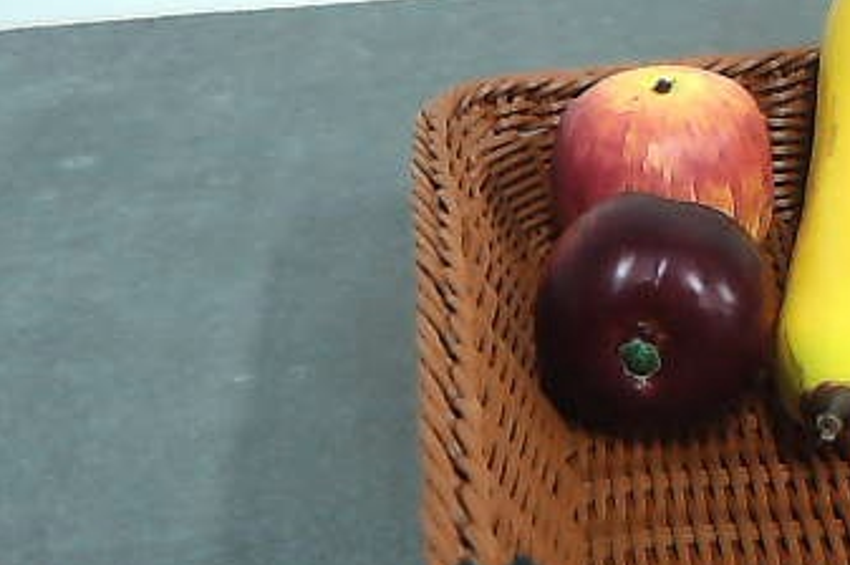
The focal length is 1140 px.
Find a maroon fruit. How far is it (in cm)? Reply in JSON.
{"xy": [659, 298], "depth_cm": 29.0}
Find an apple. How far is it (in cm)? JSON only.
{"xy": [664, 129], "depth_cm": 33.3}
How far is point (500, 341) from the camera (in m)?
0.29
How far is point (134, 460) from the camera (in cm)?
33.4
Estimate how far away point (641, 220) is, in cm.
30.0
